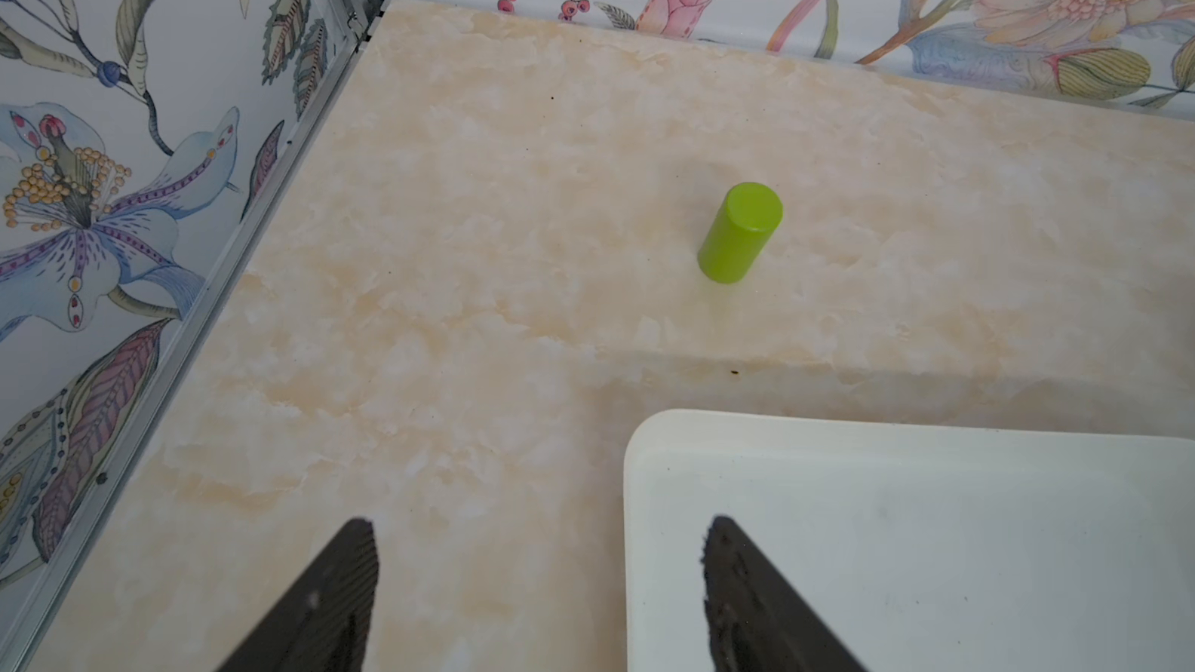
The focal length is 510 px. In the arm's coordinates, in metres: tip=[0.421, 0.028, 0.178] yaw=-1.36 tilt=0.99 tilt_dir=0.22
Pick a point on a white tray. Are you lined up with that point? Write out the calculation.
White tray: at (960, 564)
Where the gripper would land if lowered straight down: (548, 562)
Gap right in the image ~ 0.192 m
Gap up in the image ~ -0.002 m
Image right, in the arm's axes = (cos(yaw), sin(yaw)) = (cos(-1.36), sin(-1.36)) = (0.209, -0.978)
Image up, in the arm's axes = (-sin(yaw), cos(yaw)) = (0.978, 0.209)
Move = gap right * image right + gap up * image up = 0.192 * (0.209, -0.978) + (-0.002) * (0.978, 0.209) = (0.038, -0.188) m
Goal = tip + move = (0.421, 0.028) + (0.038, -0.188) = (0.459, -0.160) m
Length of the move = sqrt(0.038**2 + (-0.188)**2) = 0.192 m
Lined up (within 0.02 m)? 0.192 >= 0.02, so no
